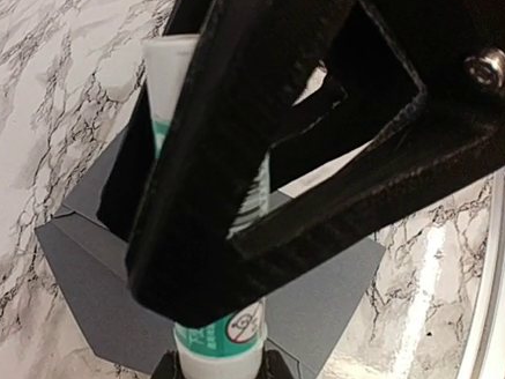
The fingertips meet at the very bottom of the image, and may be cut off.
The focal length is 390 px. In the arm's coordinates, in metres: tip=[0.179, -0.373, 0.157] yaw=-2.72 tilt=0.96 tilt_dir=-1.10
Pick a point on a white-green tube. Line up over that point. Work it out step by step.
White-green tube: at (218, 354)
Spot straight below the gripper: (223, 368)
Error right in the picture ~ 0.002 m
Error up in the picture ~ 0.004 m
Picture right, in the arm's axes = (cos(yaw), sin(yaw)) = (cos(-2.72), sin(-2.72)) = (-0.912, -0.409)
Picture up, in the arm's axes = (-sin(yaw), cos(yaw)) = (0.409, -0.912)
Move = error right * picture right + error up * picture up = 0.002 * (-0.912, -0.409) + 0.004 * (0.409, -0.912) = (0.000, -0.004) m
Target = tip + move = (0.179, -0.373) + (0.000, -0.004) = (0.179, -0.377) m
Distance to move = sqrt(0.000**2 + (-0.004)**2) = 0.004 m
Lined up already (within 0.02 m)? 0.004 < 0.02, so yes
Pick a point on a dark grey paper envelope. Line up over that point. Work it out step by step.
Dark grey paper envelope: at (309, 313)
Spot straight below the gripper: (223, 368)
Error right in the picture ~ 0.043 m
Error up in the picture ~ 0.034 m
Picture right, in the arm's axes = (cos(yaw), sin(yaw)) = (cos(-2.72), sin(-2.72)) = (-0.912, -0.409)
Picture up, in the arm's axes = (-sin(yaw), cos(yaw)) = (0.409, -0.912)
Move = error right * picture right + error up * picture up = 0.043 * (-0.912, -0.409) + 0.034 * (0.409, -0.912) = (-0.025, -0.049) m
Target = tip + move = (0.179, -0.373) + (-0.025, -0.049) = (0.154, -0.422) m
Distance to move = sqrt((-0.025)**2 + (-0.049)**2) = 0.055 m
Lined up already (within 0.02 m)? 0.055 >= 0.02, so no
